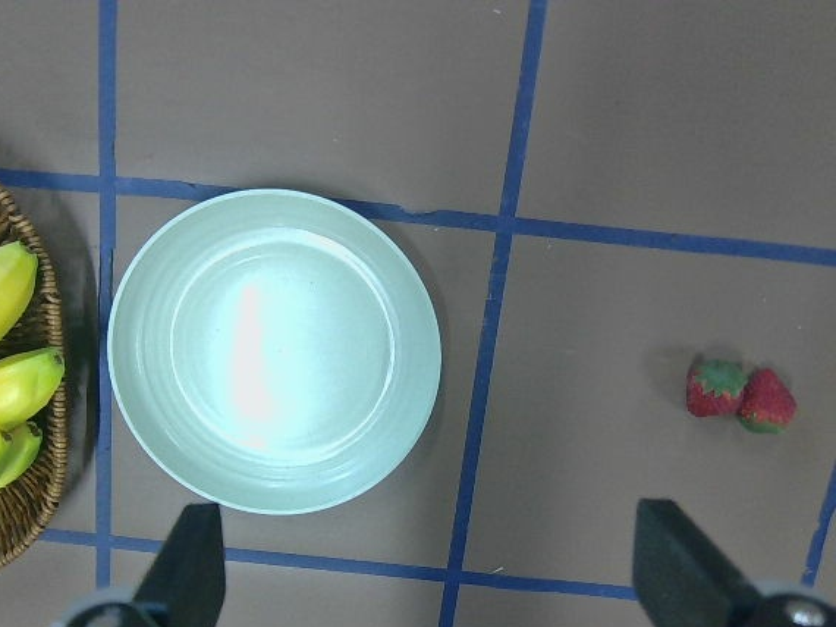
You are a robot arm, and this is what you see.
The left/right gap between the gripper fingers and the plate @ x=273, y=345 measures 82 millimeters to the left.
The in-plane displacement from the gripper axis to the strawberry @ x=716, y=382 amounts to 182 millimeters to the right and 31 millimeters down.
